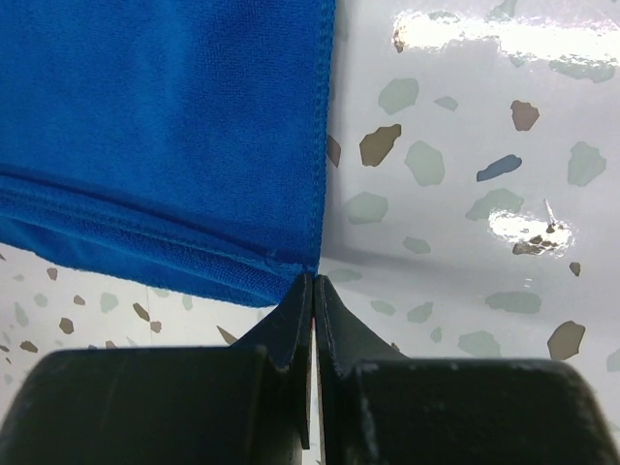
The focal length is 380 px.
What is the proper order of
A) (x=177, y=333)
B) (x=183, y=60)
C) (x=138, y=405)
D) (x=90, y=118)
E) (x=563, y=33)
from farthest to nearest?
(x=177, y=333), (x=90, y=118), (x=183, y=60), (x=563, y=33), (x=138, y=405)

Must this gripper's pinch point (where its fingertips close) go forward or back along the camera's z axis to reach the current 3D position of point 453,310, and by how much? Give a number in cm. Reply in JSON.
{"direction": "forward", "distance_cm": 2.1}

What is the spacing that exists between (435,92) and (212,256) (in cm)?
11.9

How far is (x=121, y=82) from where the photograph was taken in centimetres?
16.8

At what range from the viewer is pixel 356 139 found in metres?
0.155

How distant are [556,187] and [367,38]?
0.292 feet

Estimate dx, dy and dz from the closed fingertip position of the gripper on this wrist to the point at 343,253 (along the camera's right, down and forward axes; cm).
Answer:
(1.3, -1.1, 2.7)

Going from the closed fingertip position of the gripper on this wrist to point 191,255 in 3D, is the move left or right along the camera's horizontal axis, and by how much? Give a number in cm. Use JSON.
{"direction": "left", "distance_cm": 5.9}

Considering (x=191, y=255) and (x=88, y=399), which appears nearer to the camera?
(x=88, y=399)

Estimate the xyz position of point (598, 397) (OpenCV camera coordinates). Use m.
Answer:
(0.122, 0.069, 0.164)

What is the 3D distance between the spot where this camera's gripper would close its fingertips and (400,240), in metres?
0.044

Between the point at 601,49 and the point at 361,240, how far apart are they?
107mm

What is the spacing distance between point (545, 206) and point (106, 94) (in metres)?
0.193

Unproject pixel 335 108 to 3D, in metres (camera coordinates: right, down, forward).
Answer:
(0.007, -0.052, 0.153)

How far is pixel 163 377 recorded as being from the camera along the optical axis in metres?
0.032

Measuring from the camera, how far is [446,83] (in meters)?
0.138

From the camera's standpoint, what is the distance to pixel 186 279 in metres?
0.198

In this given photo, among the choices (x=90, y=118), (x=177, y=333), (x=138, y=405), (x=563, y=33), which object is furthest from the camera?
(x=177, y=333)

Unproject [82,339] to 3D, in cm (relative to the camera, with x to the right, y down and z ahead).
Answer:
(-16.5, 7.1, 26.6)

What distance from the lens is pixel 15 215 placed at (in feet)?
0.679

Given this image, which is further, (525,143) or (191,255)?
(191,255)

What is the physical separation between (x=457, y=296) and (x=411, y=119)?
0.079m

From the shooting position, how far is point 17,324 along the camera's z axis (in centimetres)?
28.4

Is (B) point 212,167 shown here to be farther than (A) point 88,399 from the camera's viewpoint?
Yes

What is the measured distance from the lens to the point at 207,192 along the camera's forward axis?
174mm

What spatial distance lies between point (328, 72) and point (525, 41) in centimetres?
6.8

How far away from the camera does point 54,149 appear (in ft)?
0.631
